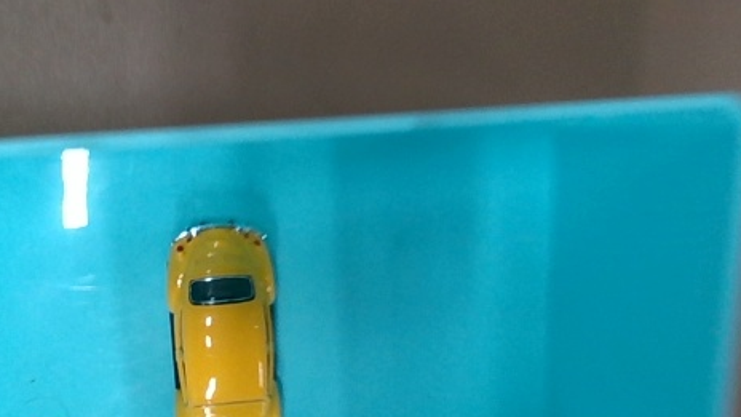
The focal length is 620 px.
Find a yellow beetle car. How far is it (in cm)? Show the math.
Location: (219, 266)
Edge pixels: (173, 343), (274, 338)
Size in pixels = sqrt((274 - 173)**2 + (343 - 338)**2) = 101 px
Actual size ~ 4.0 cm
Depth = focal length * actual size / size in pixels = 620 * 4.0 / 101 = 24.6 cm
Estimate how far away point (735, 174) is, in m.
0.203
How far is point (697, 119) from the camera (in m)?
0.209
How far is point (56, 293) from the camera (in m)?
0.270
